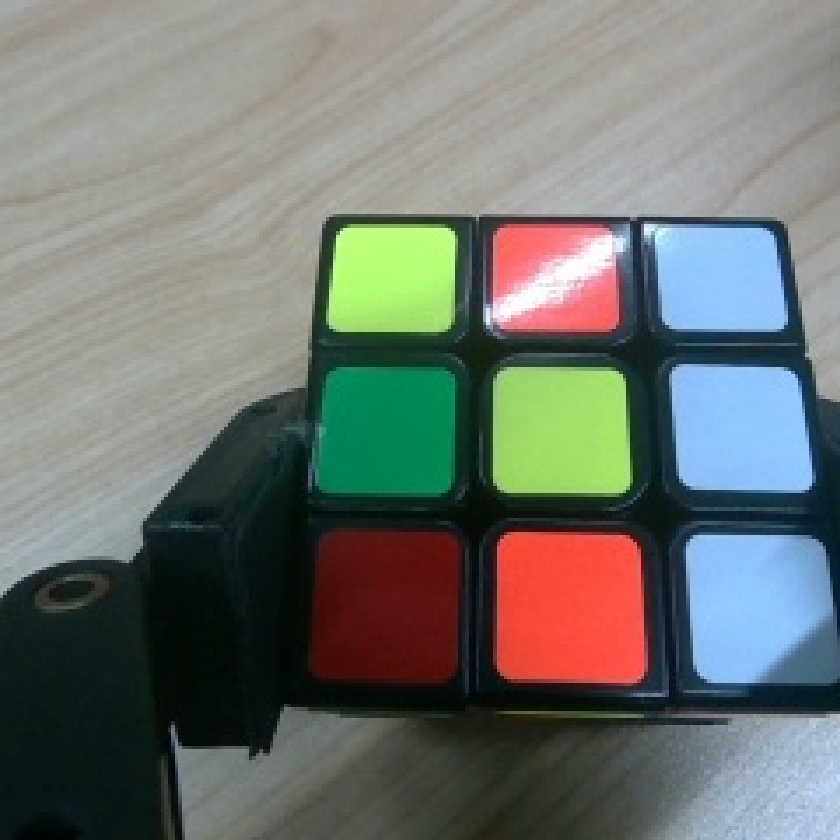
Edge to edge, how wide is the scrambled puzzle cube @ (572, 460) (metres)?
0.058 metres

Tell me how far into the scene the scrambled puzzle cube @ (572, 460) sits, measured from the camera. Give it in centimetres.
Looks like 8.7 centimetres.

